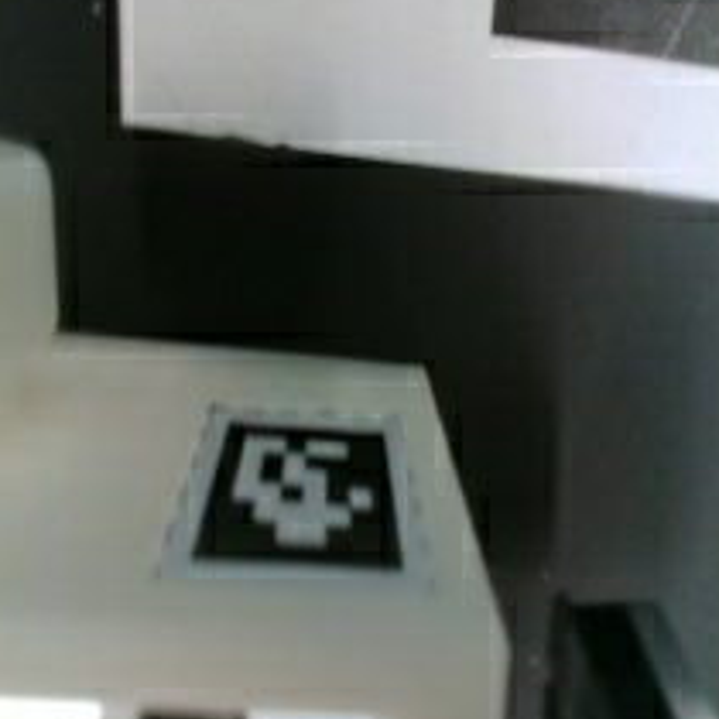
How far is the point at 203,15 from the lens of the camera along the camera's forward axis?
76 mm

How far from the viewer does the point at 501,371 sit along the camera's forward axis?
0.288 ft

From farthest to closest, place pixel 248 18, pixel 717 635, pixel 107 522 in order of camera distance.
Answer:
1. pixel 717 635
2. pixel 248 18
3. pixel 107 522

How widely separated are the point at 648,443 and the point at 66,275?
0.094 meters

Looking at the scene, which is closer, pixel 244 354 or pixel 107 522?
pixel 107 522

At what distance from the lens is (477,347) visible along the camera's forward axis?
0.285 feet

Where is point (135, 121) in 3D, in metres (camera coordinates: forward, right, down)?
(0.078, -0.032, -0.019)

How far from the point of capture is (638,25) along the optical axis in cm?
7.9

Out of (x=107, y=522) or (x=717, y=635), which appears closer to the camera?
(x=107, y=522)

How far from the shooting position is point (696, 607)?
0.097m

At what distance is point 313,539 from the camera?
0.053 m

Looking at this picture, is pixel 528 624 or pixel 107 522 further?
pixel 528 624

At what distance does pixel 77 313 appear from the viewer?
0.083m

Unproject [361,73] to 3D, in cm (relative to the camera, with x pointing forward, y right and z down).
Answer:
(7.8, 0.0, -2.3)

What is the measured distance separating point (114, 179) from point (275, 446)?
0.119 feet

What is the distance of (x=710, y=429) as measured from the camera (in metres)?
0.091

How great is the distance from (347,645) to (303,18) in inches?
2.04

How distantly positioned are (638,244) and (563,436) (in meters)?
0.021

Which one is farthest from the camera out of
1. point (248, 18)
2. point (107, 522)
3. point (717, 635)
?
point (717, 635)

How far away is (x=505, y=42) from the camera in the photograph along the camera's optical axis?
0.258ft

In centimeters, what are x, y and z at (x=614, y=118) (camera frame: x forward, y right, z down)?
(8.1, 3.8, -2.0)

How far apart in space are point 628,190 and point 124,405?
0.245 feet

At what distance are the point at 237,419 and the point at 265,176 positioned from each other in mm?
22
